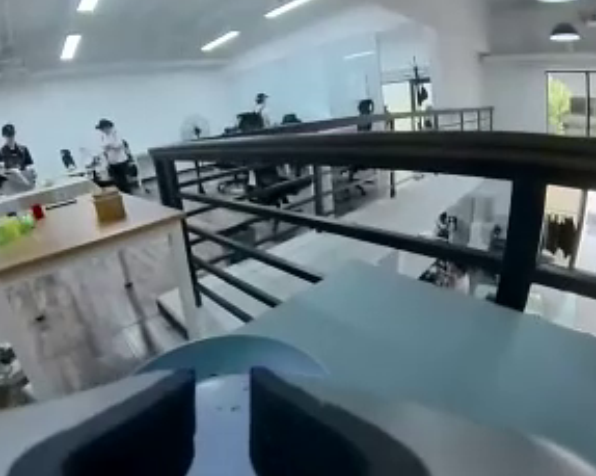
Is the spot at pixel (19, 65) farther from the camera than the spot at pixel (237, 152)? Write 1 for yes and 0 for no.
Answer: 1
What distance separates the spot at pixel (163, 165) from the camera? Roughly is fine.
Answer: 1.4 m or so.
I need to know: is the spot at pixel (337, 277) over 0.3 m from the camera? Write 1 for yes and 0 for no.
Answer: 1
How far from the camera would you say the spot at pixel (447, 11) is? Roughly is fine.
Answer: 4.0 m.
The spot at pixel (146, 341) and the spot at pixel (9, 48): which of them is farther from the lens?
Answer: Farther: the spot at pixel (9, 48)
